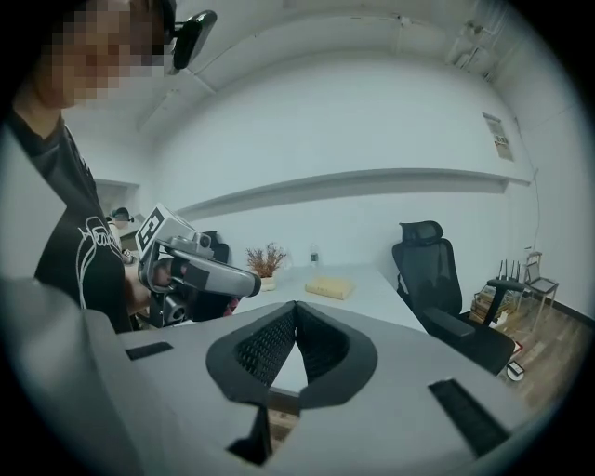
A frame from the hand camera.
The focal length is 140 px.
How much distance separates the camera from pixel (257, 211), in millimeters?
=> 1300mm.
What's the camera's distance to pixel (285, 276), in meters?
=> 0.997m.
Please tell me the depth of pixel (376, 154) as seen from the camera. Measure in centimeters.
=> 86.4cm.
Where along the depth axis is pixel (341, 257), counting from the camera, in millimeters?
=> 1139mm.
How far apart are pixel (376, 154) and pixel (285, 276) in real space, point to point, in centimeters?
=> 111.6cm.
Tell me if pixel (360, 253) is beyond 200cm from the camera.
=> No.
